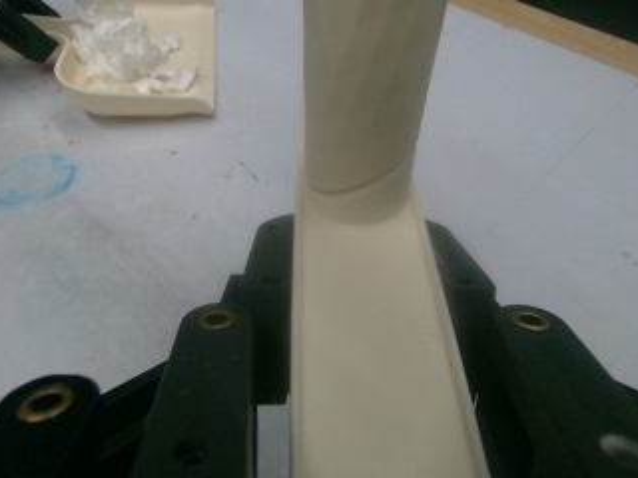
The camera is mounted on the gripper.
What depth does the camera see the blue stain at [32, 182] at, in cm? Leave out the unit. 26.3
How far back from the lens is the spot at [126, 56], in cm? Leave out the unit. 31.5
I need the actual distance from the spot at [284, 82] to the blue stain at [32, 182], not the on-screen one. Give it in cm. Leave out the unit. 18.5
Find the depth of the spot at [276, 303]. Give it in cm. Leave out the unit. 8.1
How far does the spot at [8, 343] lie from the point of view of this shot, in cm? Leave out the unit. 19.8
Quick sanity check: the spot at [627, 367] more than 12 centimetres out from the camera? Yes.
